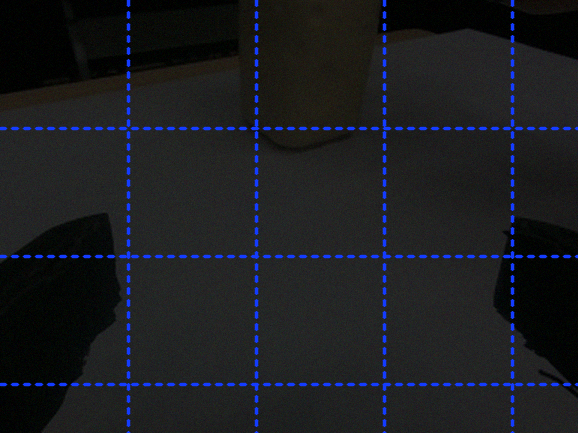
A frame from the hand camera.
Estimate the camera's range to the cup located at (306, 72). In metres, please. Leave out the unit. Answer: 0.267
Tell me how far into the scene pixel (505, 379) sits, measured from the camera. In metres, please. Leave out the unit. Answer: 0.174
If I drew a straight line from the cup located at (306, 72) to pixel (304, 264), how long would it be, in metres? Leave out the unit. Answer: 0.133
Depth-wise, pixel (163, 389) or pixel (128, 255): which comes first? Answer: pixel (163, 389)
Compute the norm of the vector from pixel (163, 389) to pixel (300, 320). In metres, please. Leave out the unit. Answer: 0.069
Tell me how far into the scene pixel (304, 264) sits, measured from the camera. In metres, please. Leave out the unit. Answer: 0.218
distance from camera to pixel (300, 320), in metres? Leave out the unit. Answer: 0.190
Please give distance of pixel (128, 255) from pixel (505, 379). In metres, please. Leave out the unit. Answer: 0.194
